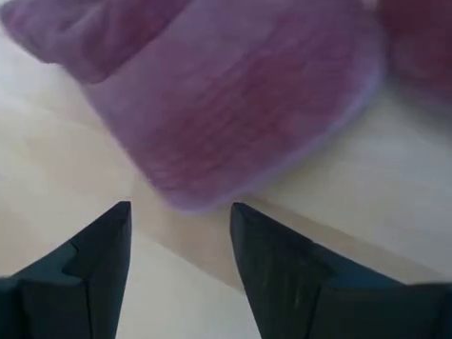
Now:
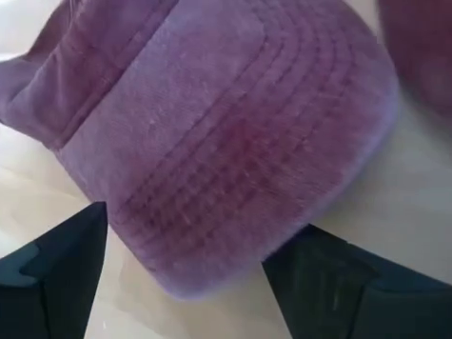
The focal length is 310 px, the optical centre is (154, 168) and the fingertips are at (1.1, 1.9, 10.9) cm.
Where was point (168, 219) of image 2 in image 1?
[192, 147]
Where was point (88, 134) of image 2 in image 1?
[129, 72]
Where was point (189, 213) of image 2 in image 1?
[211, 143]
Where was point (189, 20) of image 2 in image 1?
out of view
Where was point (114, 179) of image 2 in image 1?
[148, 112]
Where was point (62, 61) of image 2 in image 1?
[117, 4]
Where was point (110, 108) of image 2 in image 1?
[154, 51]
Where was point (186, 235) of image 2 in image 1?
[205, 160]
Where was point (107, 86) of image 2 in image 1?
[154, 32]
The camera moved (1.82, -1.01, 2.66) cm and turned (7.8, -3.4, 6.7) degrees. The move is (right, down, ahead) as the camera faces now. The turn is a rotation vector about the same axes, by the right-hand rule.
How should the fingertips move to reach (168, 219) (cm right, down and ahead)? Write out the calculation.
In image 1: (192, 147)
Lens distortion: small
With the camera's turn undone = (192, 147) rotated by (-7.8, 3.4, -6.7) degrees = (211, 184)
Parallax in x = 211 - 168 = 43 px
Pixels from centre = 211 - 154 = 57 px
Depth = (focal length × move right - pixels from centre × move ahead) / parallax = (310 × 1.82 - 57 × 2.66) / 43 = (564.2 - 151.62) / 43 = 412.58 / 43 = 9.6 cm
Right of the camera = (x - centre x) × depth / focal length = (168 - 154) × 9.6 / 310 = 0.4 cm
Down from the camera = (y - centre y) × depth / focal length = (219 - 168) × 9.6 / 310 = 1.6 cm
From the fingertips = (right, down, depth) - fingertips = (0.4, 1.6, 9.6) - (1.1, 1.9, 10.9) = (-0.7, -0.3, -1.3) cm
Between the fingers? yes
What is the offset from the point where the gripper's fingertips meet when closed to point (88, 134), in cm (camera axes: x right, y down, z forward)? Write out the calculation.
In image 1: (129, 72)
Lens distortion: small
With the camera's turn undone = (129, 72) rotated by (-7.8, 3.4, -6.7) degrees = (140, 119)
Parallax in x = 140 - 88 = 52 px
Pixels from centre = 140 - 154 = -14 px
Depth = (focal length × move right - pixels from centre × move ahead) / parallax = (310 × 1.82 - (-14) × 2.66) / 52 = (564.2 - (-37.24)) / 52 = 601.44 / 52 = 11.6 cm
Right of the camera = (x - centre x) × depth / focal length = (88 - 154) × 11.6 / 310 = -2.5 cm
Down from the camera = (y - centre y) × depth / focal length = (134 - 168) × 11.6 / 310 = -1.3 cm
From the fingertips = (right, down, depth) - fingertips = (-2.5, -1.3, 11.6) - (1.1, 1.9, 10.9) = (-3.6, -3.2, 0.7) cm
Between the fingers? no
